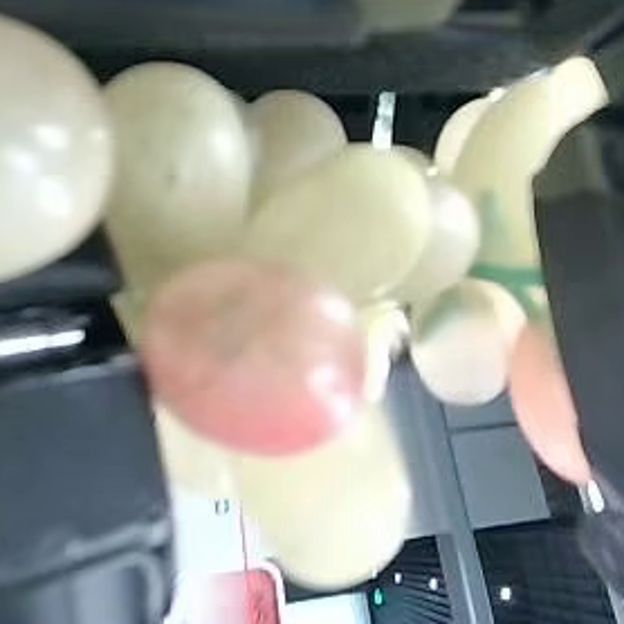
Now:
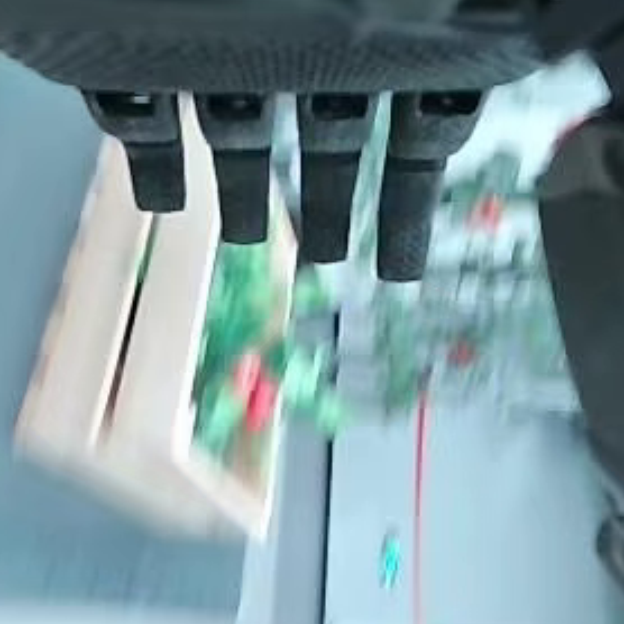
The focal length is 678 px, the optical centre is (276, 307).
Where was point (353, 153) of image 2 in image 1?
moved
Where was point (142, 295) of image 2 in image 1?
out of view
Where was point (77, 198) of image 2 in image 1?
out of view
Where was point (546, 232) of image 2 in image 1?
on the gripper
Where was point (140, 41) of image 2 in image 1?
on the gripper
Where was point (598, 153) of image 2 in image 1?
on the gripper
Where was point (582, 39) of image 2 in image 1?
on the gripper
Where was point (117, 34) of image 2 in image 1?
on the gripper
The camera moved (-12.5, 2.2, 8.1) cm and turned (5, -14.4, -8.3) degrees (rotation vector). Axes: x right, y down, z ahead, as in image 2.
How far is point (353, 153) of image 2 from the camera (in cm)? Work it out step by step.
Same point in image 1: it moved, so can't triangulate
Estimated depth ≈ 12.5 cm
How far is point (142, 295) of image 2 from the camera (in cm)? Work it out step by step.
Same point in image 1: out of view, so can't triangulate
Estimated depth ≈ 56.9 cm
